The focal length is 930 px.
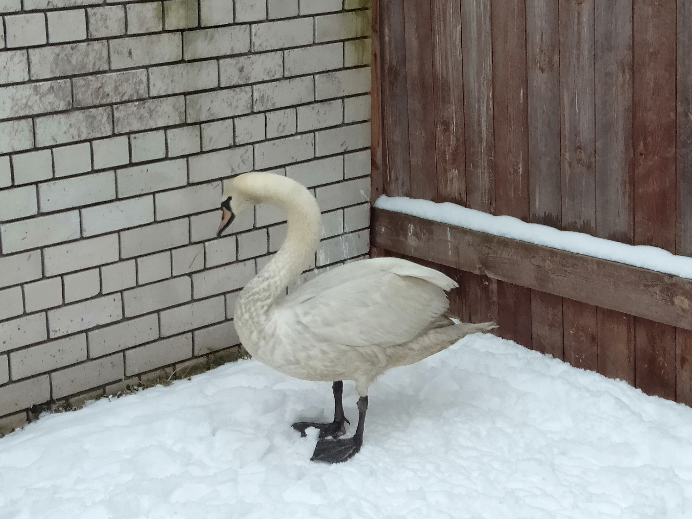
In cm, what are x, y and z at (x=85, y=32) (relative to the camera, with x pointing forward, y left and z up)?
(416, 116, 101)

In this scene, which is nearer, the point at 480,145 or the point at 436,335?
the point at 436,335

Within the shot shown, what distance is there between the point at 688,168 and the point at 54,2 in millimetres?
2807

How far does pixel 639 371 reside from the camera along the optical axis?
442 cm

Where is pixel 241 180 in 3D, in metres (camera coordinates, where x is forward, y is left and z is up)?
(3.82, 0.43, 0.32)

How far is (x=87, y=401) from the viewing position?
14.9 feet

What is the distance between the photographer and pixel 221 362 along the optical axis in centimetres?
504

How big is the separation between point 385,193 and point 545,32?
1.49 meters

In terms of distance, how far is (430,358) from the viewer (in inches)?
195

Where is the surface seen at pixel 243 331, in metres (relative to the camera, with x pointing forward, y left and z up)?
(3.73, 0.41, -0.29)

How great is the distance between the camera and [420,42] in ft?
16.7

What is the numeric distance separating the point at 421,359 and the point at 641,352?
109 centimetres

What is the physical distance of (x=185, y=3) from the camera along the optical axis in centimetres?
447

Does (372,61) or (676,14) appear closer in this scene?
(676,14)

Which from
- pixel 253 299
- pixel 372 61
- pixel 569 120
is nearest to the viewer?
pixel 253 299

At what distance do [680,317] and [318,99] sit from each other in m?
2.23

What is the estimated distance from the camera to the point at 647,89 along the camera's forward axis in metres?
4.05

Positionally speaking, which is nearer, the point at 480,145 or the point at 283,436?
the point at 283,436

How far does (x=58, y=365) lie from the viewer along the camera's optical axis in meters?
4.39

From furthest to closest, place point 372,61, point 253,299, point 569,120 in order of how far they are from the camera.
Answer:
point 372,61 > point 569,120 > point 253,299

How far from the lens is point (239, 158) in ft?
15.9

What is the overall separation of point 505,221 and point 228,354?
1648 millimetres

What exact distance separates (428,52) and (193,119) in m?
1.34
